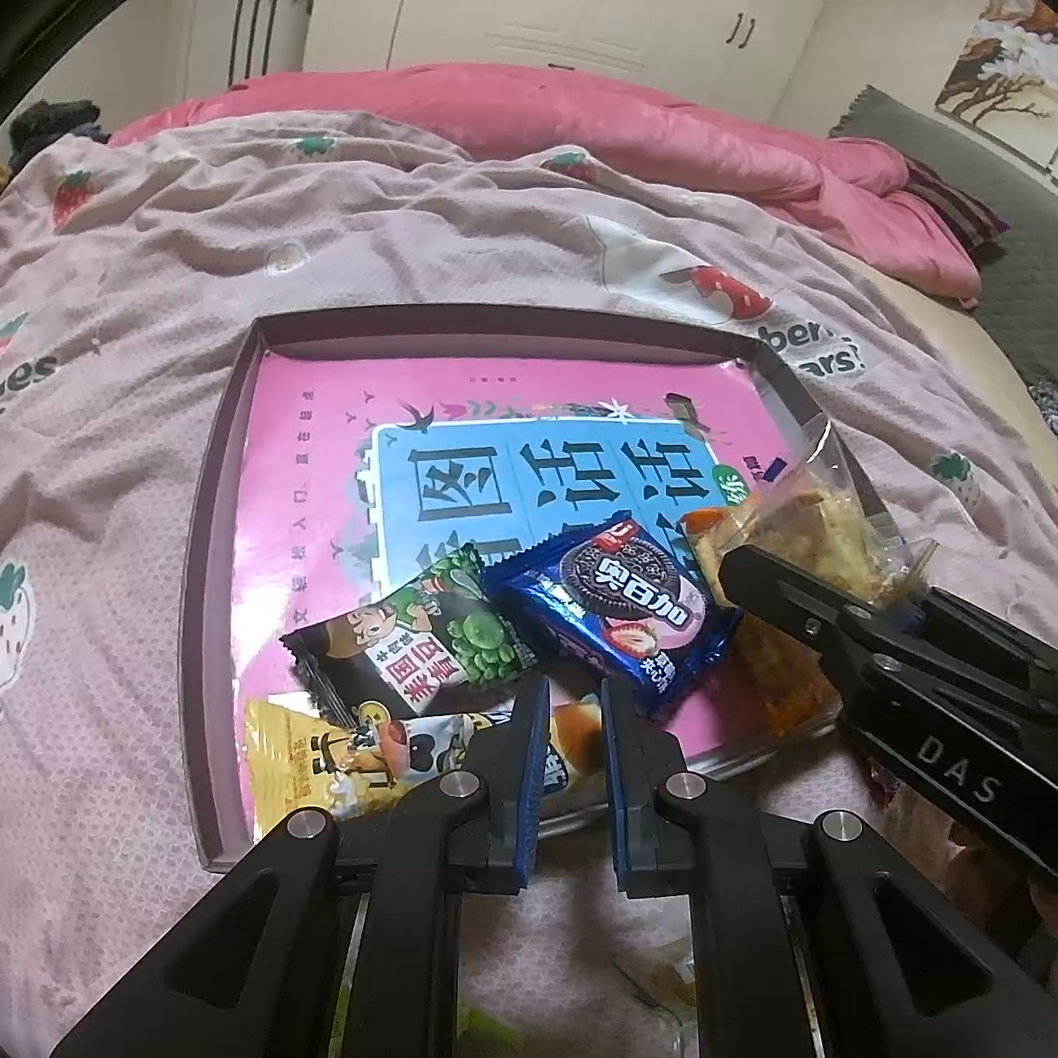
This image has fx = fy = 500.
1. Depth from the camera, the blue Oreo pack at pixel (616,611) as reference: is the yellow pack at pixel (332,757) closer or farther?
closer
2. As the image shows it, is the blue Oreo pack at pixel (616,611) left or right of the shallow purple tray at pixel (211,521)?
right
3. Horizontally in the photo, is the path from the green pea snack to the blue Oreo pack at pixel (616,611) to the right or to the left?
right
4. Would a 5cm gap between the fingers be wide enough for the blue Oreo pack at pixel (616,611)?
no
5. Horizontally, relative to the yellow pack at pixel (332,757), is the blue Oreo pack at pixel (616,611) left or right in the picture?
right
